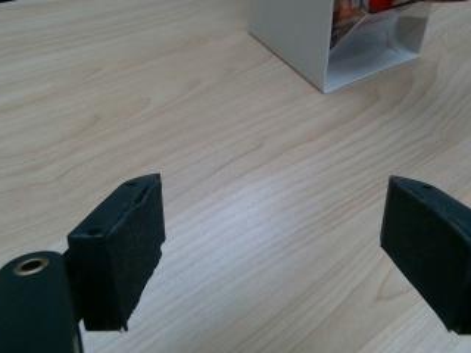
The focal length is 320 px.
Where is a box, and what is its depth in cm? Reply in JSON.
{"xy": [298, 37], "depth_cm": 28.4}
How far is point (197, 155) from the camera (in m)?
0.234
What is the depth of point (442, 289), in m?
0.074
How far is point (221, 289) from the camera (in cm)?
17.4
